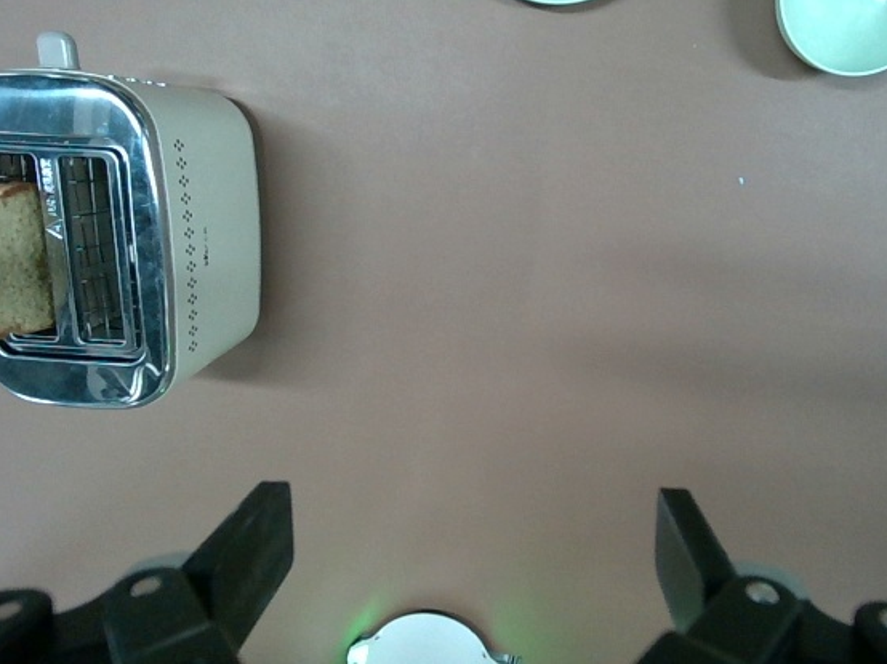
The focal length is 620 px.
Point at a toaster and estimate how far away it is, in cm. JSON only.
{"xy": [141, 167], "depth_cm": 43.4}
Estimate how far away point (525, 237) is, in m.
0.613
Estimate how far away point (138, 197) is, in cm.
43.9
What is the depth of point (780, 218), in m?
0.600
